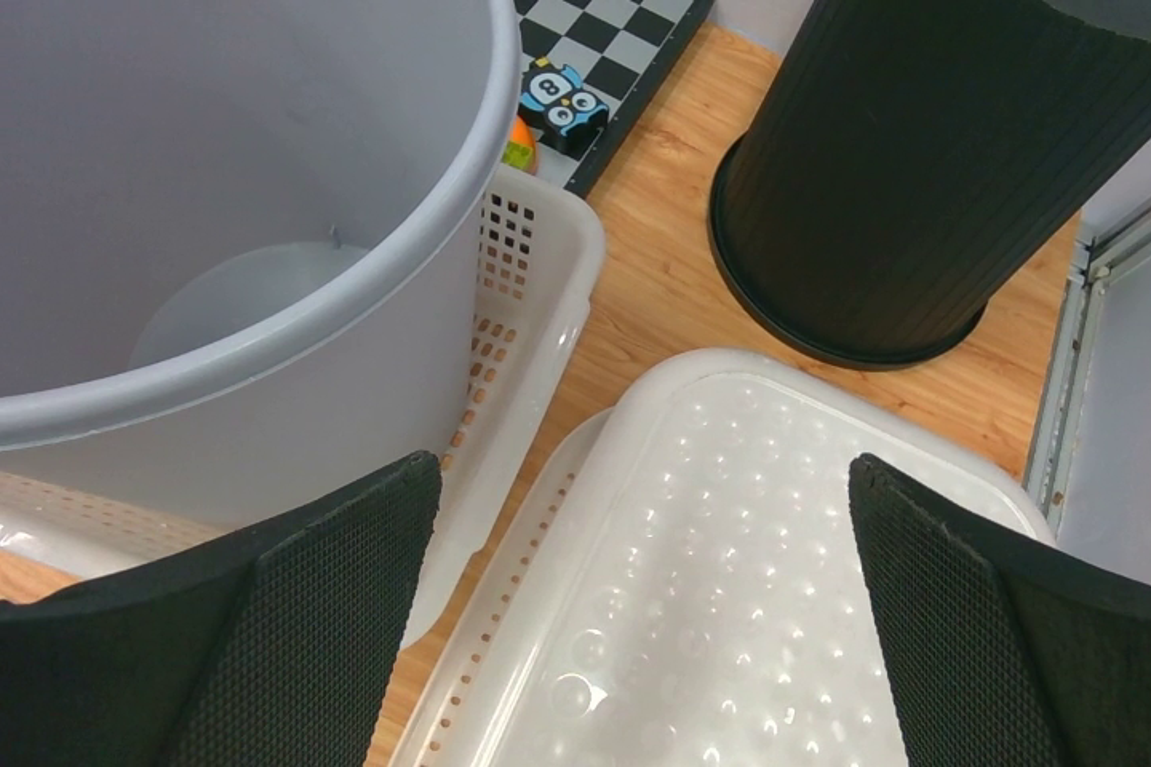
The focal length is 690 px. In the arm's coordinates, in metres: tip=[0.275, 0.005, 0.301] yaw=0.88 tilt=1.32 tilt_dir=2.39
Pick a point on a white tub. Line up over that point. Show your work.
White tub: pixel (226, 128)
Spot straight below the gripper: (583, 576)
Error right in the image ≈ -0.197 m
Error up in the image ≈ 0.225 m
Image right, in the arm's axes = (cos(yaw), sin(yaw)) = (cos(0.88), sin(0.88)) = (0.637, 0.771)
Image up, in the arm's axes = (-sin(yaw), cos(yaw)) = (-0.771, 0.637)
Move = error right · image right + error up · image up = -0.197 · (0.637, 0.771) + 0.225 · (-0.771, 0.637) = (-0.299, -0.009) m
New position = tip + move = (0.275, 0.005) + (-0.299, -0.009) = (-0.024, -0.004) m
Distance to move = √((-0.299)² + (-0.009)²) = 0.299 m
Lined up before the move (within 0.02 m)? 0.299 ≥ 0.02, so no
